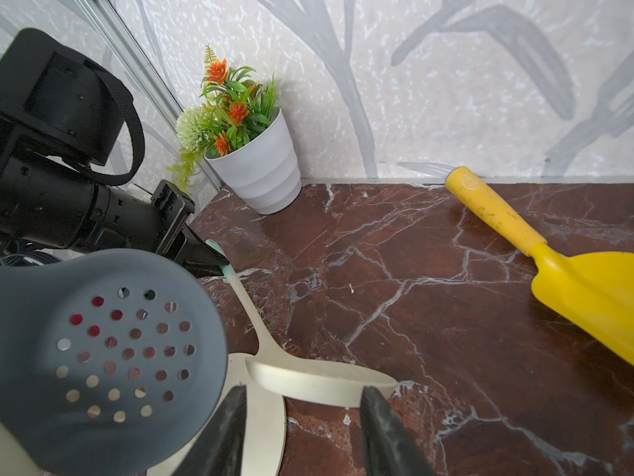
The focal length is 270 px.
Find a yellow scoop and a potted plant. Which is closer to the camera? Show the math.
Yellow scoop: at (611, 301), depth ≈ 17.4 cm
Potted plant: at (233, 129), depth ≈ 34.1 cm
Comparison: 17.4 < 34.1
Closer: yellow scoop
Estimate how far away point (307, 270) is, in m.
0.33
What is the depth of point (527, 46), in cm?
23.2
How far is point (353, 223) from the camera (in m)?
0.34
